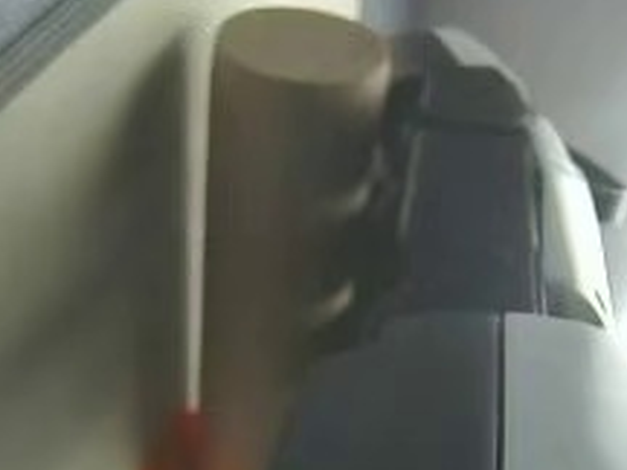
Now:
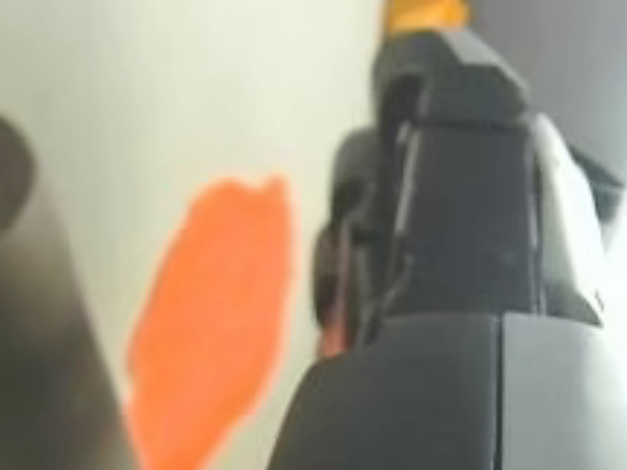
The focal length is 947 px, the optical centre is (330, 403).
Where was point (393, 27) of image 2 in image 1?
hidden
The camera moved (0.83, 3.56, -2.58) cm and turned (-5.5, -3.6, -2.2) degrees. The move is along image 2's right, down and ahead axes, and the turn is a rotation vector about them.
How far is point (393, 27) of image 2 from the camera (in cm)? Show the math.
In image 1: hidden, so can't triangulate
Depth by eye ≈ 30.3 cm
